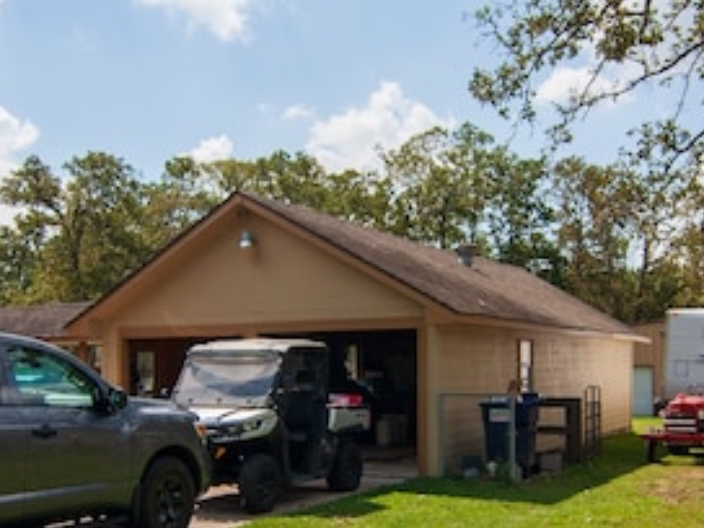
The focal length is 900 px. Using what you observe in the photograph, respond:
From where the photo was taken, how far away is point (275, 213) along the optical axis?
15250 mm

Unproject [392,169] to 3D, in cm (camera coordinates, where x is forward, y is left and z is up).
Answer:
(4910, -219, 498)

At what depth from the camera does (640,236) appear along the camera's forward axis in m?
43.6

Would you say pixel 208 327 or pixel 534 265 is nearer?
pixel 208 327

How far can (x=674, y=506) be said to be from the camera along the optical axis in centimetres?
1069

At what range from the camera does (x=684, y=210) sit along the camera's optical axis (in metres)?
35.6

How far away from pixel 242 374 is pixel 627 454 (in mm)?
9577

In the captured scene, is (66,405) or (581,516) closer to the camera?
(66,405)

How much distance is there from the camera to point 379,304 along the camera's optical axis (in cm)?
1432

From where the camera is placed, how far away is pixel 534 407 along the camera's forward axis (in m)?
13.6

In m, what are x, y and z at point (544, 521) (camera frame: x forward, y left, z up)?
(9.56, -2.10, -2.81)

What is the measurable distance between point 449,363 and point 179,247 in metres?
5.35

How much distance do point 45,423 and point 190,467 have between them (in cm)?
195

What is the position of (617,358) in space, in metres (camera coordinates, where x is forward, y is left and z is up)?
(24.47, -7.30, -2.62)

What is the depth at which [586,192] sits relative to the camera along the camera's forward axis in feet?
145

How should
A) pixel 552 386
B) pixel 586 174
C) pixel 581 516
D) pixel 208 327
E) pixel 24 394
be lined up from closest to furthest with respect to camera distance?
pixel 24 394
pixel 581 516
pixel 208 327
pixel 552 386
pixel 586 174

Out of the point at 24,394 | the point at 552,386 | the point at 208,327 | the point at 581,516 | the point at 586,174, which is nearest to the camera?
the point at 24,394

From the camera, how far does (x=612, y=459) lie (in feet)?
54.0

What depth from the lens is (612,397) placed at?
23.3m

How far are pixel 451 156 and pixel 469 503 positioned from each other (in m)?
38.8

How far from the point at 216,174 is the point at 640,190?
3951cm

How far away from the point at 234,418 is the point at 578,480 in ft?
19.0

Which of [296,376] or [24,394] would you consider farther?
[296,376]
